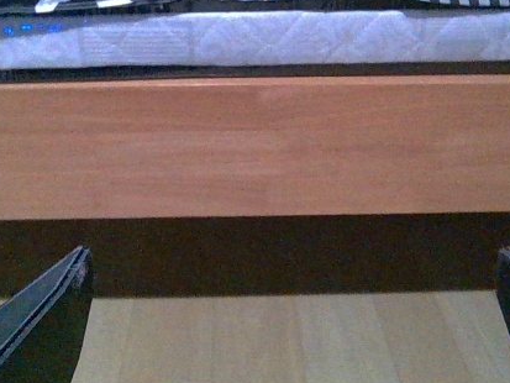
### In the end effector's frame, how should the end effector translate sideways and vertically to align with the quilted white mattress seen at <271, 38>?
Move 1.1 centimetres to the right and 7.5 centimetres down.

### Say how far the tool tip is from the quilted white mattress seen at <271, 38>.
Distance is 41.6 centimetres.

